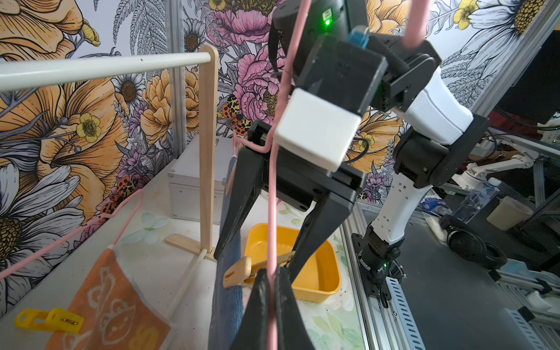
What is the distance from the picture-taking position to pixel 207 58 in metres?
0.280

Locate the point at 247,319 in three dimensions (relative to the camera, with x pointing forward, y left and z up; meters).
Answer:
(0.064, 0.009, -0.046)

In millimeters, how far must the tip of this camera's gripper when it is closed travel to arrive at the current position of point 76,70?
179

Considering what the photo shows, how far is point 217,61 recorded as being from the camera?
29.8 centimetres

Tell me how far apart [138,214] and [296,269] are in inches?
24.07

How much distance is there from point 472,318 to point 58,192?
1081 mm

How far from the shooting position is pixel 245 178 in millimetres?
149

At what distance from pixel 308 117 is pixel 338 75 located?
2.0 centimetres

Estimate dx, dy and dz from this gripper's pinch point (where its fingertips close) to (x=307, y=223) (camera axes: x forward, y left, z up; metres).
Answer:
(0.066, -0.027, 0.009)

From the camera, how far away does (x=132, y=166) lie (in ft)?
2.031

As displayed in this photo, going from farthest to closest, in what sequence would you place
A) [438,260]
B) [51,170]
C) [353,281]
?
[438,260] → [353,281] → [51,170]

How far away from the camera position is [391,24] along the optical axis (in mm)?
578

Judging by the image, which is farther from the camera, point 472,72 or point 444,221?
point 444,221

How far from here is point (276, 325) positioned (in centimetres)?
6.3

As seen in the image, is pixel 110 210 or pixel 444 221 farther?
pixel 444 221

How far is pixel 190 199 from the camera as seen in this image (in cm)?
55.9

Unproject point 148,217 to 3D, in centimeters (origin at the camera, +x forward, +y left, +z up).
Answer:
(58.7, 37.5, -13.4)

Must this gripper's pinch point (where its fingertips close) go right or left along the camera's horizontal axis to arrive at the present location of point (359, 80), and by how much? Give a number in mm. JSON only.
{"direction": "right", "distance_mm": 33}

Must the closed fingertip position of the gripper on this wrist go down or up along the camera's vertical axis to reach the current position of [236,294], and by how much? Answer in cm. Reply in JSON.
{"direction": "down", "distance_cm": 4.6}

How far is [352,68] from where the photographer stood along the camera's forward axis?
7.8 cm

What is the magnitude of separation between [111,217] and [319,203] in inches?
25.62

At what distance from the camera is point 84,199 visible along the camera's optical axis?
0.483 metres

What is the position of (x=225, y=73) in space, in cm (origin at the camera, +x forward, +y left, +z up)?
(70.1, 17.5, 32.0)

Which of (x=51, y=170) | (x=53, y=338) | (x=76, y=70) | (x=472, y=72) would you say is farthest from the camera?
(x=472, y=72)

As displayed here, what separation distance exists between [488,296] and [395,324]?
393 millimetres

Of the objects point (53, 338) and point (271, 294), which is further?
point (53, 338)

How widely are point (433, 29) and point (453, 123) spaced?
0.435 metres
